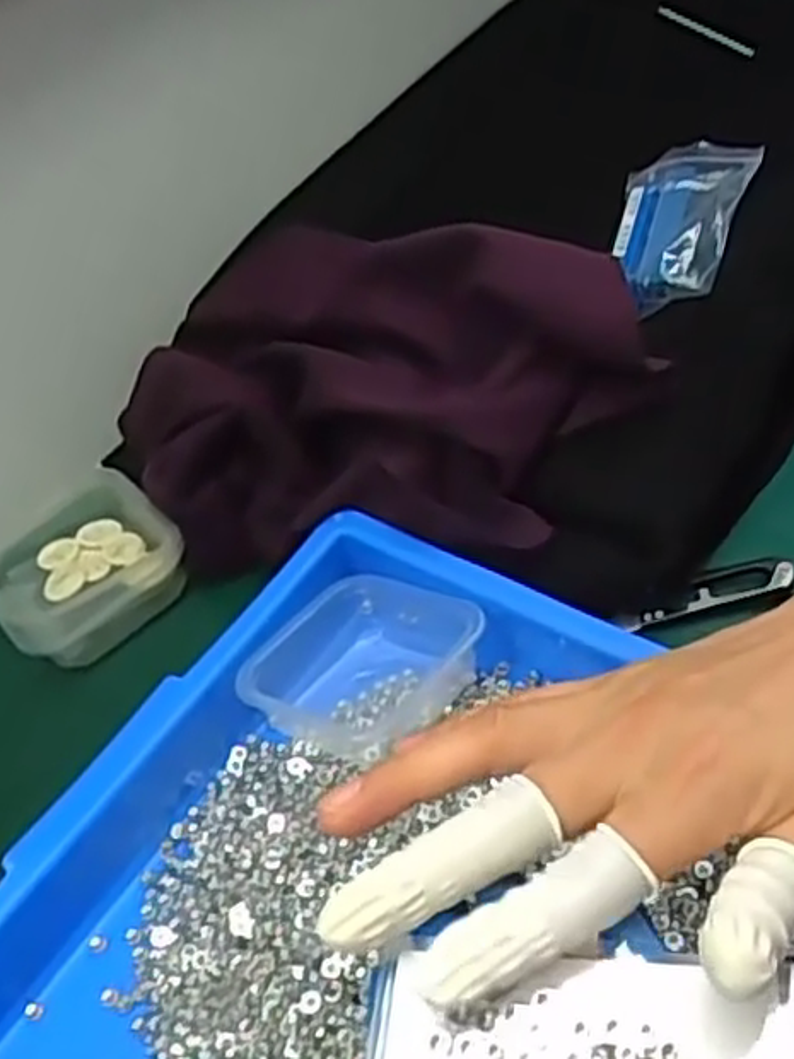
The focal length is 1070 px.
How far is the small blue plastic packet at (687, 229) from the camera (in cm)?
54.5
